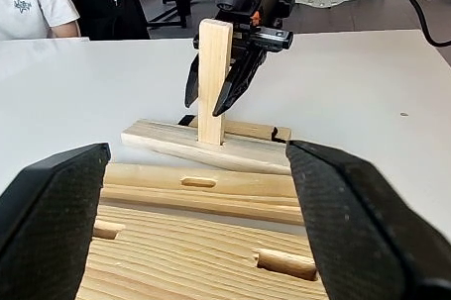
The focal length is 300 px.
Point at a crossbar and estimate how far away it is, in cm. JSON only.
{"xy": [213, 76], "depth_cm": 28.0}
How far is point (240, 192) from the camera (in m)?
0.24
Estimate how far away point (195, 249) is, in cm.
19.8
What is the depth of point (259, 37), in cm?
27.7
